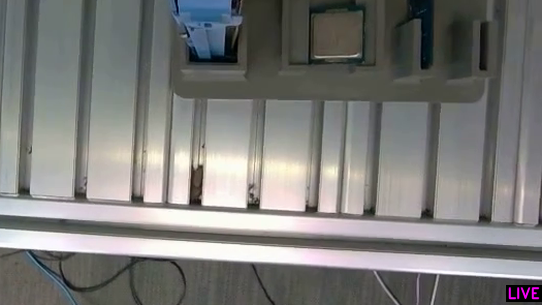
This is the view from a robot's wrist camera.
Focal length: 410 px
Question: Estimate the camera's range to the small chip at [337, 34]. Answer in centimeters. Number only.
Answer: 26.0

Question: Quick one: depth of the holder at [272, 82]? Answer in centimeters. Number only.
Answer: 26.9

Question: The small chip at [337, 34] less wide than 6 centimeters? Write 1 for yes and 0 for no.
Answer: 1

